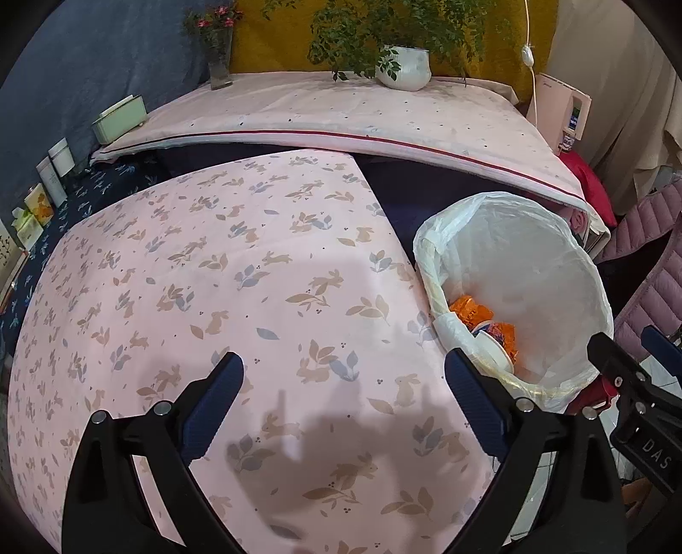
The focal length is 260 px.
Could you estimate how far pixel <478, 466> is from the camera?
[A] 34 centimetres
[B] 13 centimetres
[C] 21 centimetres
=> [B] 13 centimetres
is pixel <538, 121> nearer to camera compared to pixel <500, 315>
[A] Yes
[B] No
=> [B] No
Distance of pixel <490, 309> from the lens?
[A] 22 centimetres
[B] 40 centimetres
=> [B] 40 centimetres
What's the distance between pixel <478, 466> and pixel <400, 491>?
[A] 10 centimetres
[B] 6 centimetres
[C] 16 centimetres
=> [B] 6 centimetres
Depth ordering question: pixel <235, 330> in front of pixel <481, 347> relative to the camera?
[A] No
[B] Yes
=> [A] No
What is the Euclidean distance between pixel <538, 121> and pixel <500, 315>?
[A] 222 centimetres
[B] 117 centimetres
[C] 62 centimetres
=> [C] 62 centimetres
